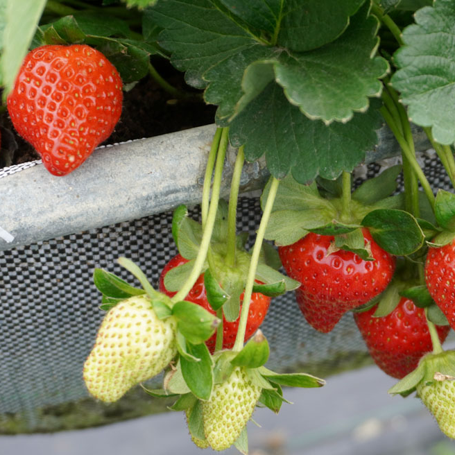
Do you know how wide the green unripe strawberry at 127,349 is? Reply in plain English.
=> The real-world width of the green unripe strawberry at 127,349 is close to 2.2 centimeters.
I'm about to grab the strawberry stem at 206,222. How wide is it? Reply in plain English.
=> For the strawberry stem at 206,222, the width is 0.3 centimeters.
Report the depth value at the strawberry stem at 206,222. Reply in plain English.
=> In camera coordinates, the strawberry stem at 206,222 has a depth of 35.4 centimeters.
